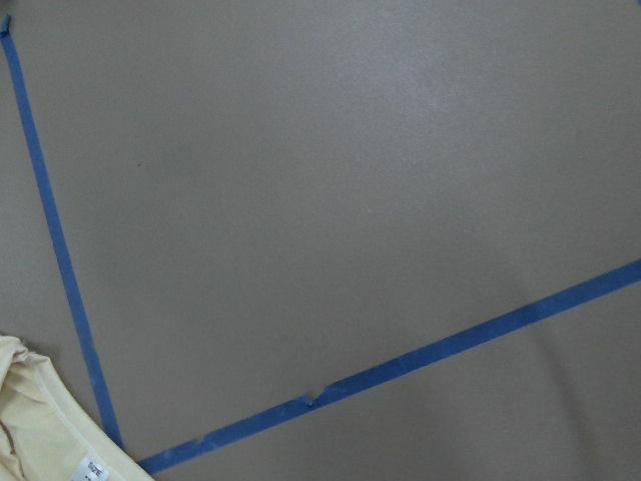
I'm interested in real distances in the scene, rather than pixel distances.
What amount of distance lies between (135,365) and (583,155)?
296 millimetres

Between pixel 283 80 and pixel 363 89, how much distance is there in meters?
0.054

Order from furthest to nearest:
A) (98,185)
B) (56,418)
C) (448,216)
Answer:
(98,185) > (56,418) > (448,216)

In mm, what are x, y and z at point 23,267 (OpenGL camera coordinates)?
(-211, -20, -328)

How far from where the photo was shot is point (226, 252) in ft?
0.970

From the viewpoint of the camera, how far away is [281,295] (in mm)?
283

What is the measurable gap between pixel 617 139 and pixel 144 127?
0.973 ft

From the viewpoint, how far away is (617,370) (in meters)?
0.237

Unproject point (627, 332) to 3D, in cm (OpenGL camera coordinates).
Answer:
(15.8, -4.8, -23.9)

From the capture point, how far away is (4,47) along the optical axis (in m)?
0.366

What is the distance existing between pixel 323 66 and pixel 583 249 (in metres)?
0.191

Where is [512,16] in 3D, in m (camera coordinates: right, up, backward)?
(0.115, 0.135, -0.280)

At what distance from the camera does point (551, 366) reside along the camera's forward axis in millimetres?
244

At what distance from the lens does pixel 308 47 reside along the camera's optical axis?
0.307 m

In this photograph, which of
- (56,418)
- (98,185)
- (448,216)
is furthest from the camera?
(98,185)

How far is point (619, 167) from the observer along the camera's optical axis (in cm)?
25.2

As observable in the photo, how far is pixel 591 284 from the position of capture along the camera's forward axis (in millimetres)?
246

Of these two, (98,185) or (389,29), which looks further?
(98,185)

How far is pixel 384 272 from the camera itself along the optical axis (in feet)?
0.890

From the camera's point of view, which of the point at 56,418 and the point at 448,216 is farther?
the point at 56,418

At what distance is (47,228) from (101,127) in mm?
82

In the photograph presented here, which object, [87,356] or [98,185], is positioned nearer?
[87,356]

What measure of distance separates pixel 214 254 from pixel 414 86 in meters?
0.163
